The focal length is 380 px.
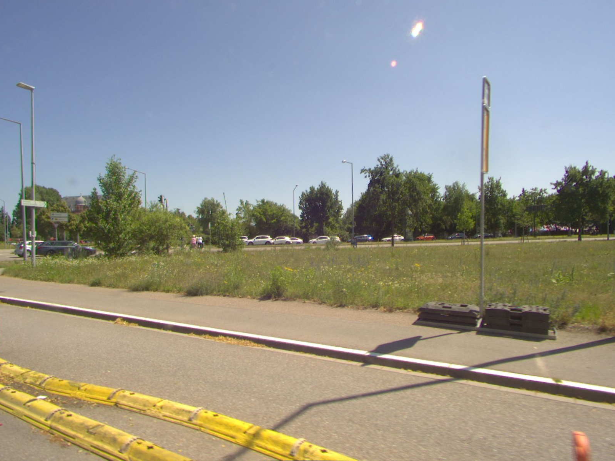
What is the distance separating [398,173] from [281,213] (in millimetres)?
26835

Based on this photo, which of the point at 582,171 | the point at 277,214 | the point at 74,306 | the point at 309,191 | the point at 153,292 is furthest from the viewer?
the point at 309,191

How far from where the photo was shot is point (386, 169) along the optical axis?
4474 centimetres

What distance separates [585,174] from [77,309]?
201 feet

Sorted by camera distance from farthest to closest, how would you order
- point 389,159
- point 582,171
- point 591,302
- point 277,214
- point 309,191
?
1. point 309,191
2. point 277,214
3. point 582,171
4. point 389,159
5. point 591,302

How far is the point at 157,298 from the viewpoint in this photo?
29.7ft

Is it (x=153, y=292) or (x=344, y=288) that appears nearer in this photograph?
(x=344, y=288)

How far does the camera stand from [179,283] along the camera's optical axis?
10.2 m

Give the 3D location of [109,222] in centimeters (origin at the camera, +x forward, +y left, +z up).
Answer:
(2329, 1225, 47)

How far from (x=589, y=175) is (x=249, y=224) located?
53.1 m

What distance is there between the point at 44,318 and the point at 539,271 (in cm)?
1565

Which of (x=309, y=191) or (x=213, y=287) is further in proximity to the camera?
(x=309, y=191)

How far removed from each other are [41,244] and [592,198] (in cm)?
6381

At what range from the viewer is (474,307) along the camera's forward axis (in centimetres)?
580

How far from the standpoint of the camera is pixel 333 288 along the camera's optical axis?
821cm

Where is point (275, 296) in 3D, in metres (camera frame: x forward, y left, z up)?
(8.42, 0.71, -1.41)

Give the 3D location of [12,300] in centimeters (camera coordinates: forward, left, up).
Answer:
(966, 761, -175)

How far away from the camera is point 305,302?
793cm

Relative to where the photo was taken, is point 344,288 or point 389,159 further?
point 389,159

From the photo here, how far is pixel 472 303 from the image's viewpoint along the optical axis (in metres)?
6.17

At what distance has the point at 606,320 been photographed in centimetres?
532

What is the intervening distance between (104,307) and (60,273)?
746 cm

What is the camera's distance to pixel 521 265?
17.1 m
